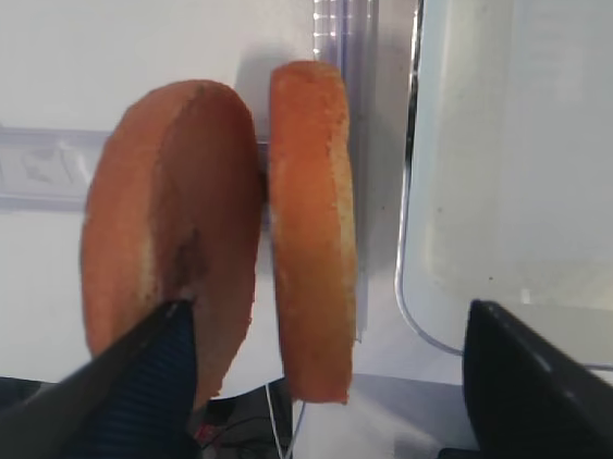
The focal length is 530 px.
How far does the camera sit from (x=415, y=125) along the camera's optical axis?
18.5 centimetres

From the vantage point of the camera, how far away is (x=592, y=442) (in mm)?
71

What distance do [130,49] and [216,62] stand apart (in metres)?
0.032

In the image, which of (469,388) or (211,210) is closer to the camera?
(469,388)

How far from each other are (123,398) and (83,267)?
42 mm

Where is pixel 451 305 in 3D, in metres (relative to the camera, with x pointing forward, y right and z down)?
(0.210, 0.057, 0.030)

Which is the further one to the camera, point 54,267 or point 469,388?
point 54,267

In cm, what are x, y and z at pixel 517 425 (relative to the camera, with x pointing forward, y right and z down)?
(9.6, 3.7, 3.5)

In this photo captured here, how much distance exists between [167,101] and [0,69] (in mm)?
117

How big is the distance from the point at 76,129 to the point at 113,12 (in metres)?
0.049

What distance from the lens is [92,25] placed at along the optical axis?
193mm

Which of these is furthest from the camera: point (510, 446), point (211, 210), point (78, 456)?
point (211, 210)

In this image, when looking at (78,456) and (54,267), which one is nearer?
(78,456)

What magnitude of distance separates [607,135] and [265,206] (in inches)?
4.82

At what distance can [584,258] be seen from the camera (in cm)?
19.8

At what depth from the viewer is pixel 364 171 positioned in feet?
0.651

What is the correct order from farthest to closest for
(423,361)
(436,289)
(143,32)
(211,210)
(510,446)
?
1. (423,361)
2. (436,289)
3. (143,32)
4. (211,210)
5. (510,446)

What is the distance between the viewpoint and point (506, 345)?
99 millimetres

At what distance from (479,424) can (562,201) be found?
0.355 ft

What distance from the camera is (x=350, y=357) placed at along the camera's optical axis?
0.122 meters

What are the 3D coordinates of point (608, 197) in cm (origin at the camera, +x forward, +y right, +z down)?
(18.7, 10.7, -1.1)

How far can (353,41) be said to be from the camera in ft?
0.590

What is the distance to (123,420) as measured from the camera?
0.085 m
